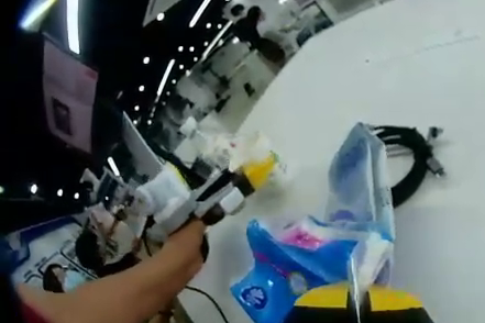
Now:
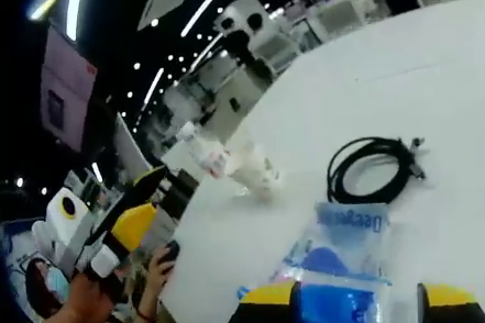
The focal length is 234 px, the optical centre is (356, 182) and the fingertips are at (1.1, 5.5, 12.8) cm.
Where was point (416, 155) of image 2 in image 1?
[434, 148]
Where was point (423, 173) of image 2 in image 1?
[442, 168]
